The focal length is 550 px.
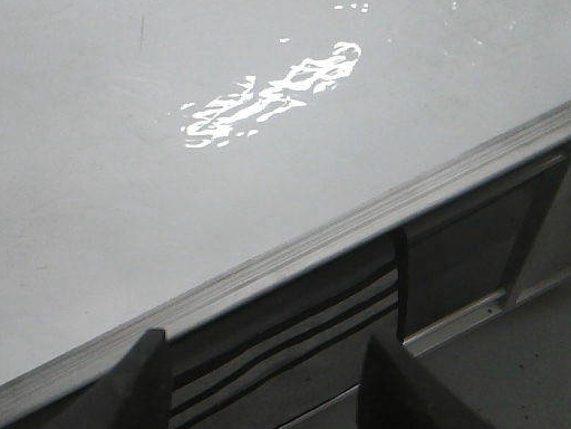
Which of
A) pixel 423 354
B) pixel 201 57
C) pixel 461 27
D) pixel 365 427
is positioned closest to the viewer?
pixel 365 427

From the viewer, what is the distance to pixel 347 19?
0.912ft

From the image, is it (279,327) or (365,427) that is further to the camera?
(279,327)

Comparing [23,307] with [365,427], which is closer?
[365,427]

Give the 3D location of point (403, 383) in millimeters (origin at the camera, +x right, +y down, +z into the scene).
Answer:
(19, 28, 91)

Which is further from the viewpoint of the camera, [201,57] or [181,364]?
[181,364]

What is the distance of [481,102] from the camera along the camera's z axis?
1.003ft

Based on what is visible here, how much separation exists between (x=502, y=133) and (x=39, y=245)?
251mm

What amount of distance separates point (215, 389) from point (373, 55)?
0.30m

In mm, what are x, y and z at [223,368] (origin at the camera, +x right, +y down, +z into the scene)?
(-48, 119, 427)

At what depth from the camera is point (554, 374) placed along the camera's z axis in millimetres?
1035

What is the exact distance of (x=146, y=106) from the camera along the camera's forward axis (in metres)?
0.26

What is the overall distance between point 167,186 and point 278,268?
74 millimetres

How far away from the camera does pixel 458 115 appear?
30.4 centimetres

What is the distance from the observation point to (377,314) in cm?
50.1

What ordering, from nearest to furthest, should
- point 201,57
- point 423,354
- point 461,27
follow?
point 201,57 → point 461,27 → point 423,354

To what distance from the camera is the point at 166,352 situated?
0.11 meters

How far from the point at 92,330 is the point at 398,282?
27.3 centimetres

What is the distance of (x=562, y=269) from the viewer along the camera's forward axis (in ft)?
2.25

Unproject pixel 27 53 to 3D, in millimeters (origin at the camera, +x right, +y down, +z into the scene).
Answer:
(-115, -72, 243)

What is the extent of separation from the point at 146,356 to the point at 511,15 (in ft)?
0.92

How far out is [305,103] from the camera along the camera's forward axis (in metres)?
0.28

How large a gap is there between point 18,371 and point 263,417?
1.169ft
